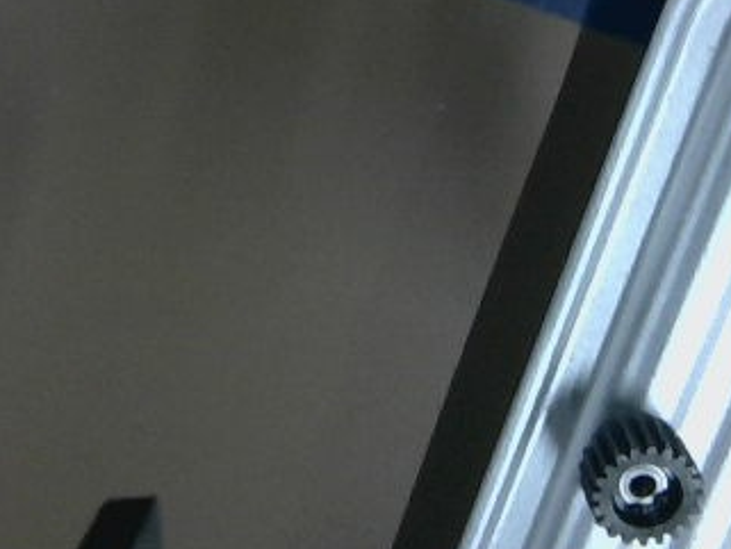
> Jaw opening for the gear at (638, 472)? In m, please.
0.020 m.
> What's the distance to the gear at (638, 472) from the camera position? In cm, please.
19.9 cm.
